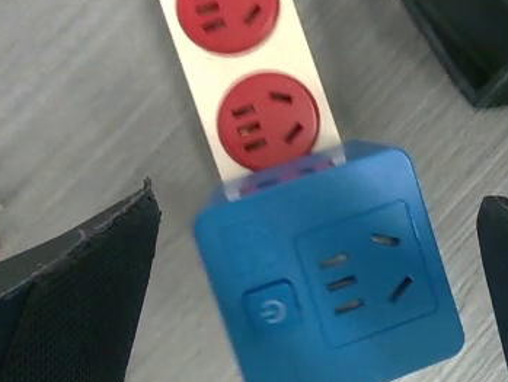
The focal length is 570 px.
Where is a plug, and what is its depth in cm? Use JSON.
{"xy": [323, 264], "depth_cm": 14.7}
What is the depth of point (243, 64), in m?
0.21
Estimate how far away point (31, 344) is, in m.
0.08
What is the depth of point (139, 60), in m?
0.23
